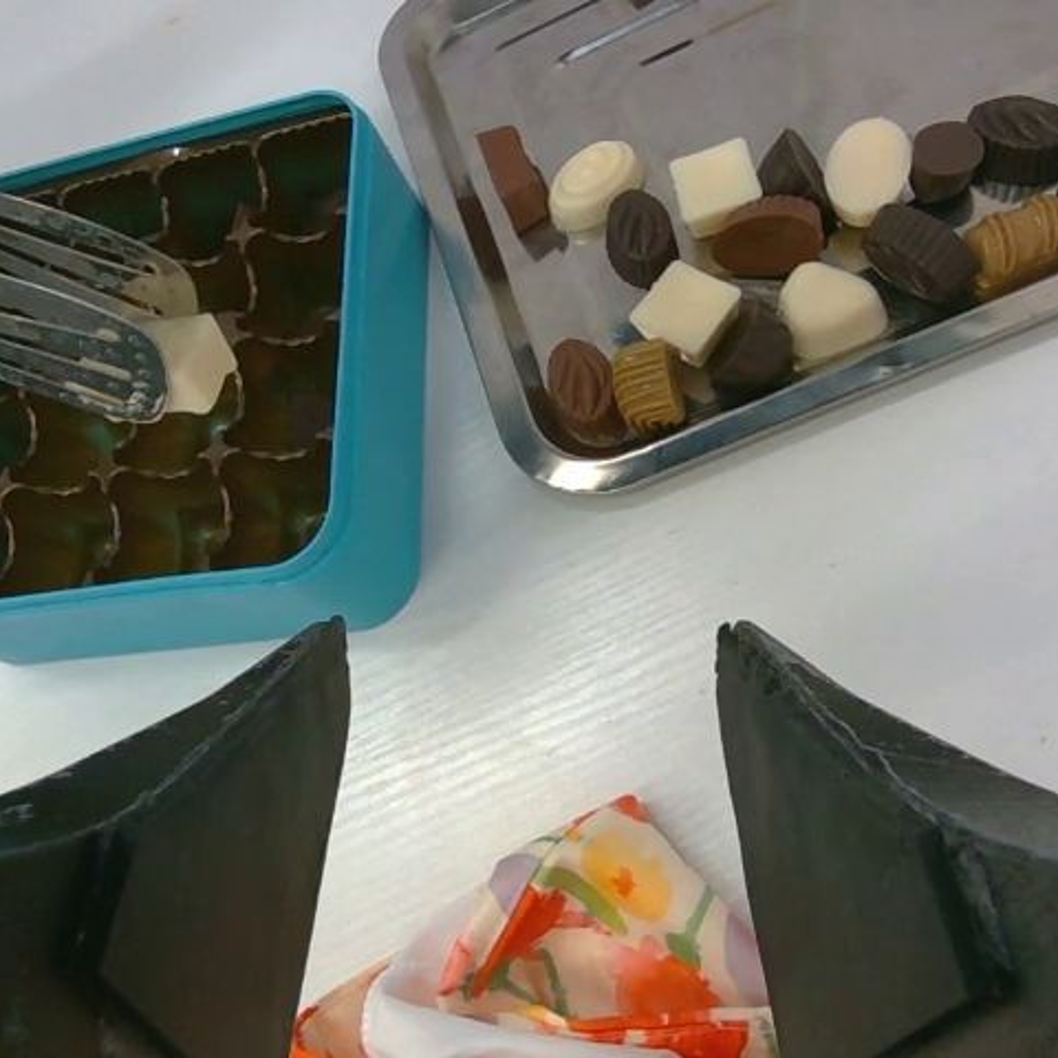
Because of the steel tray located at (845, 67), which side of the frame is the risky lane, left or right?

Right

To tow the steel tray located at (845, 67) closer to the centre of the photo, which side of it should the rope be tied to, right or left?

Left

